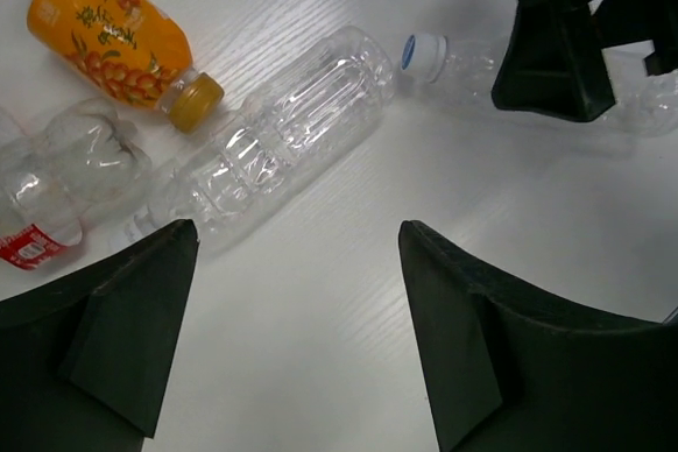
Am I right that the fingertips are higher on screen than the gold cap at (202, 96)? No.
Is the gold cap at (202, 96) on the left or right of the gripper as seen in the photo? Left.
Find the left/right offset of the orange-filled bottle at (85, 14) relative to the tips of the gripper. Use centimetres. Around 12.3 centimetres to the left.
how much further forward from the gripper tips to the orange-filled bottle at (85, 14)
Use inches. About 6.1 inches, forward only.
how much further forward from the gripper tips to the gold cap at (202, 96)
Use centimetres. Roughly 14.1 centimetres ahead of the tips.
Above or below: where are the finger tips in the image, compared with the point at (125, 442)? In the image, the finger tips are above the point at (125, 442).
